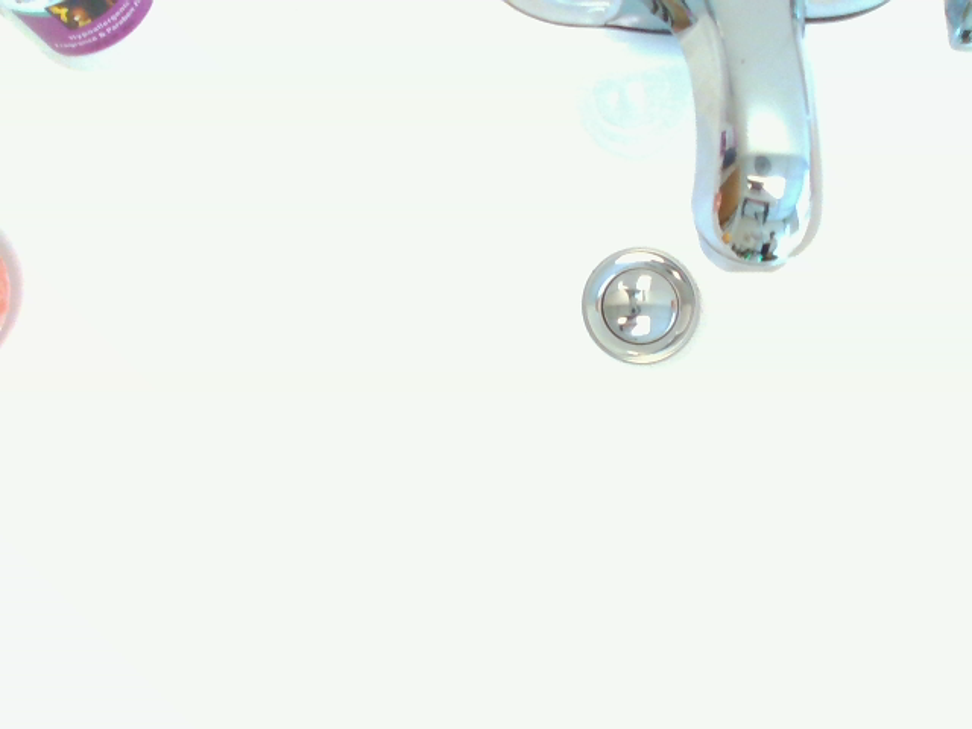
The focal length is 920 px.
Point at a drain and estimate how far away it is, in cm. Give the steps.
Location: (641, 306)
Edges: (582, 306), (699, 306)
Span in pixels = 699 - 582 = 117 px
True span ≈ 6.0 cm
Distance = focal length * true span / span in pixels = 920 * 6.0 / 117 = 47.2 cm
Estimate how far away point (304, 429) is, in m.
0.486
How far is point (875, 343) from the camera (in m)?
0.475
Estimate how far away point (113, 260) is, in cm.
49.6
